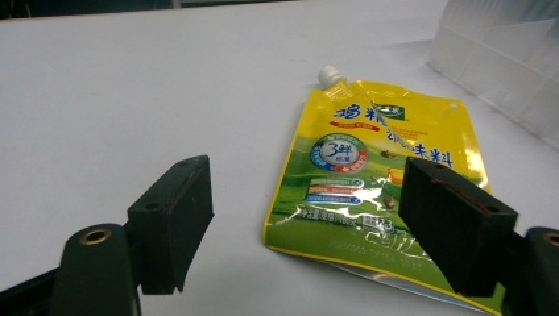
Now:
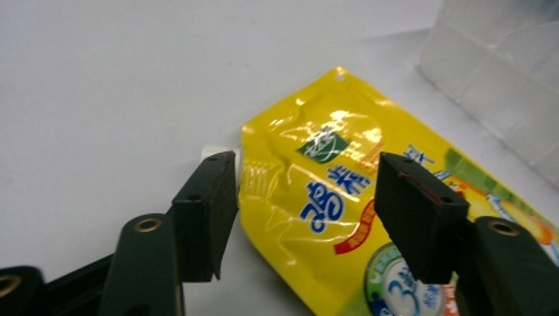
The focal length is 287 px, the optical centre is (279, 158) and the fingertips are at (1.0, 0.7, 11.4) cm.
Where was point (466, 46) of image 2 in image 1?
[460, 41]
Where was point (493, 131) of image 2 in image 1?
[487, 101]
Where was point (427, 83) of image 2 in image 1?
[435, 73]
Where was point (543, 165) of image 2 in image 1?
[526, 121]
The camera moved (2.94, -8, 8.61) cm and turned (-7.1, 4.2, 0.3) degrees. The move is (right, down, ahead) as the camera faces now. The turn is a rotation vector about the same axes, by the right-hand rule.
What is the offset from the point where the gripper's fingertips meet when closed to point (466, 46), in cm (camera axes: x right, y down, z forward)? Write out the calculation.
Same point in image 1: (460, 41)
Lens distortion: small
Without the rotation = (460, 41) rotated by (7.1, -4.2, -0.3) degrees = (441, 2)
Shift in y = 2 - 46 = -44 px
Pixels from centre = 2 - 158 = -156 px
Depth = (focal length * move down - pixels from centre * move ahead) / shift = (287 * (-8) - (-156) * 8.61) / (-44) = (-2296 - (-1343.16)) / (-44) = -952.84 / (-44) = 21.7 cm
Right of the camera = (x - centre x) * depth / focal length = (466 - 279) * 21.7 / 287 = 14.1 cm
Down from the camera = (y - centre y) * depth / focal length = (46 - 158) * 21.7 / 287 = -8.5 cm
From the fingertips = (right, down, depth) - fingertips = (14.1, -8.5, 21.7) - (1.0, 0.7, 11.4) = (13.1, -9.2, 10.3) cm
Would the fingertips close on that exact spot? no
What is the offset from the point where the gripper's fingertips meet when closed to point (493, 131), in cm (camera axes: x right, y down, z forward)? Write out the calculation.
Same point in image 1: (487, 101)
Lens distortion: small
Without the rotation = (487, 101) rotated by (7.1, -4.2, -0.3) degrees = (462, 66)
Shift in y = 66 - 131 = -65 px
Pixels from centre = 66 - 158 = -92 px
Depth = (focal length * move down - pixels from centre * move ahead) / shift = (287 * (-8) - (-92) * 8.61) / (-65) = (-2296 - (-792.12)) / (-65) = -1503.88 / (-65) = 23.1 cm
Right of the camera: about 17.4 cm
Down from the camera: about -2.2 cm
From the fingertips = (right, down, depth) - fingertips = (17.4, -2.2, 23.1) - (1.0, 0.7, 11.4) = (16.4, -2.9, 11.7) cm
Would the fingertips close on that exact spot? no
